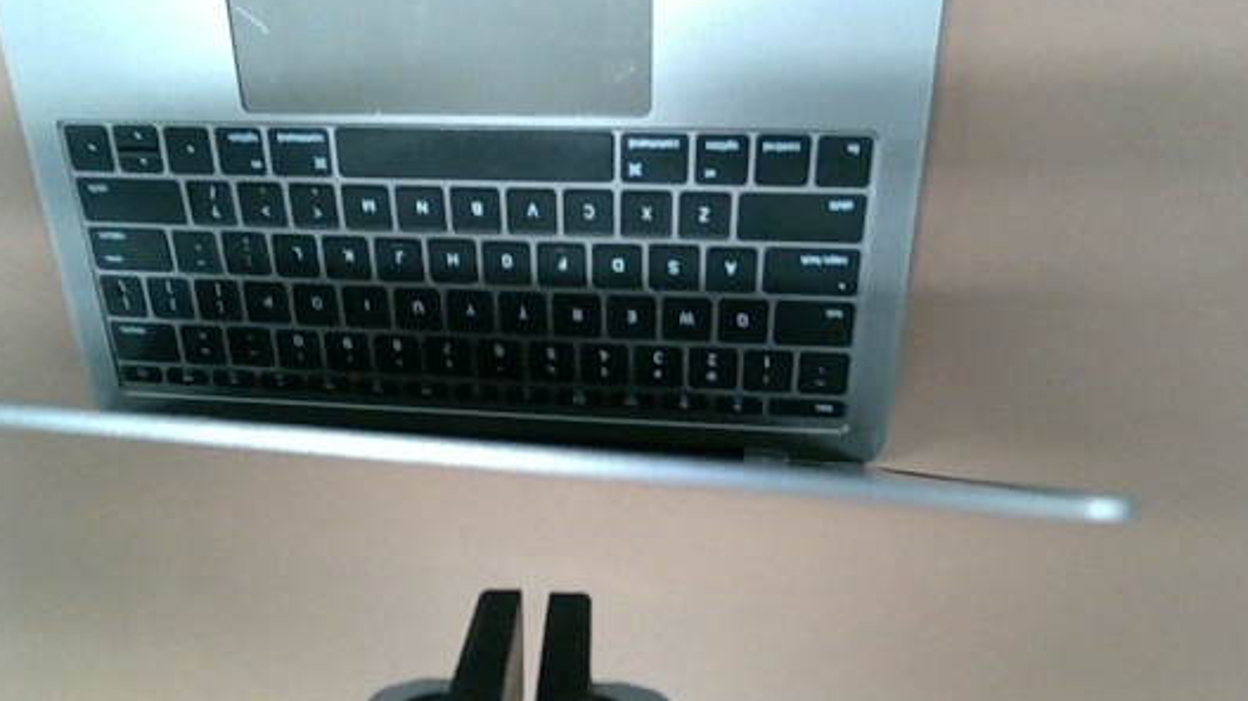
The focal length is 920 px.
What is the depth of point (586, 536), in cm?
36.3
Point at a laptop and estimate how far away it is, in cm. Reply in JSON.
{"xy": [505, 121], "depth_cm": 29.5}
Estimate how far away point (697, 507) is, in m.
0.35
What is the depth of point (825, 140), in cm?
28.4
